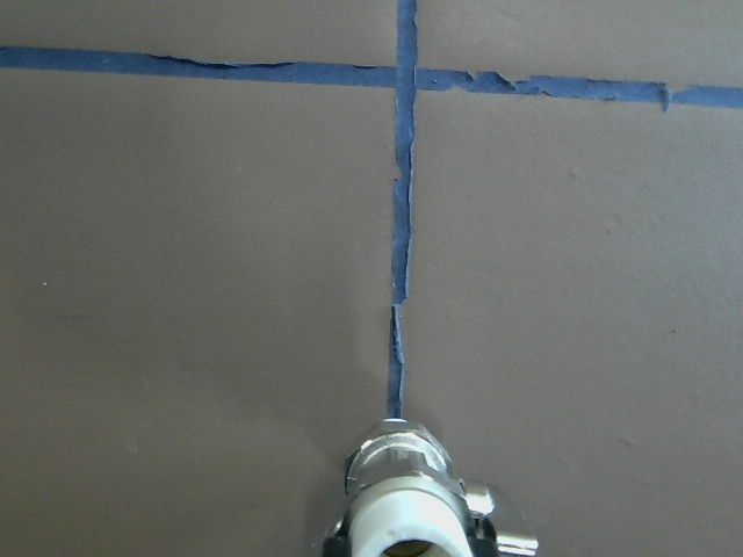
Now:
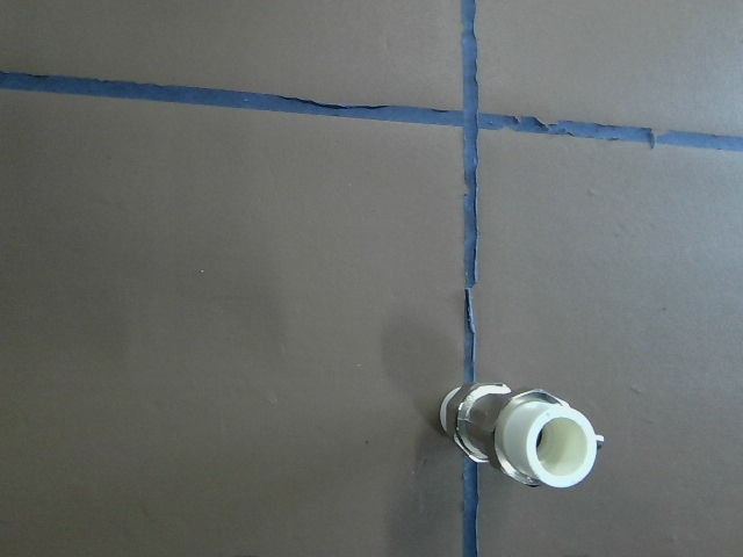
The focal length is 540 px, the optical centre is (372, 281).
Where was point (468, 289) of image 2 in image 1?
[395, 306]
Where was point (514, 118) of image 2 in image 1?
[468, 75]
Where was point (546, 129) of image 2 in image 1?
[512, 88]
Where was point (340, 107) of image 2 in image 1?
[229, 66]
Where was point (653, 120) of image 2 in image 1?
[667, 71]
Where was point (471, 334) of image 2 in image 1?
[399, 366]
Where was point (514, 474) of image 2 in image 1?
out of view
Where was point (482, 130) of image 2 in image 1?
[422, 92]
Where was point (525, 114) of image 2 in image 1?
[483, 68]
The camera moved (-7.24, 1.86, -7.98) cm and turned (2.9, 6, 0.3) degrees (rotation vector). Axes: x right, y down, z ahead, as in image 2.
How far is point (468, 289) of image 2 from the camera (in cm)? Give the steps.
Match in image 1: (395, 306)
Lens distortion: small
With the camera's turn undone = (395, 306) rotated by (-2.9, -6, -0.3) degrees = (339, 334)
Parallax in x = 339 - 468 = -129 px
Pixels from centre = 339 - 372 = -33 px
Depth = (focal length * move right - pixels from centre * move ahead) / parallax = (540 * (-7.24) - (-33) * (-7.98)) / (-129) = (-3909.6 - 263.34) / (-129) = -4172.94 / (-129) = 32.3 cm
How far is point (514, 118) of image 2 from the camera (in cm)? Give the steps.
Match in image 1: (468, 75)
Lens distortion: small
With the camera's turn undone = (468, 75) rotated by (-2.9, -6, -0.3) degrees = (408, 108)
Parallax in x = 408 - 514 = -106 px
Pixels from centre = 408 - 372 = 36 px
Depth = (focal length * move right - pixels from centre * move ahead) / parallax = (540 * (-7.24) - 36 * (-7.98)) / (-106) = (-3909.6 - (-287.28)) / (-106) = -3622.32 / (-106) = 34.2 cm
